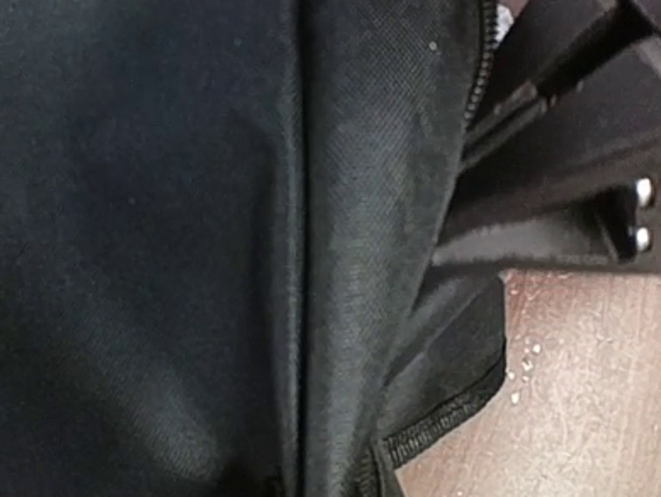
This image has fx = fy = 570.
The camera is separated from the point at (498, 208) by 10.5 centimetres.
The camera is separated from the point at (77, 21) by 8.9 centimetres.
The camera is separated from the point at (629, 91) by 8.6 centimetres.
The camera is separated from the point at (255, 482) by 9.4 centimetres.
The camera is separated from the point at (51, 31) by 8.9 centimetres.
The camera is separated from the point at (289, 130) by 7.9 centimetres.
